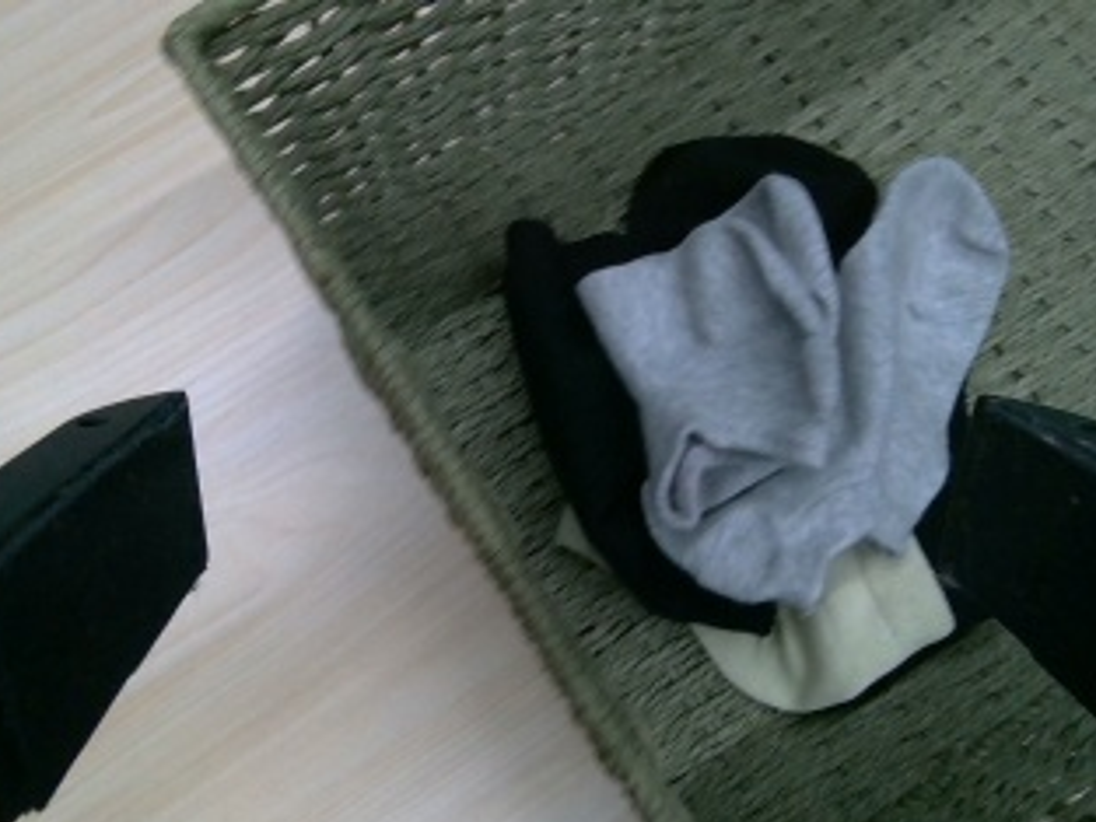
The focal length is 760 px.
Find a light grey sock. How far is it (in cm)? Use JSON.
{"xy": [765, 355], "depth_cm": 20.4}
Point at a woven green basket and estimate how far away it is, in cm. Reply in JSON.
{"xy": [435, 117], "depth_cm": 23.8}
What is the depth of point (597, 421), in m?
0.219
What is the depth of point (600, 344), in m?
0.227
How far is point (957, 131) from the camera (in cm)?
28.3
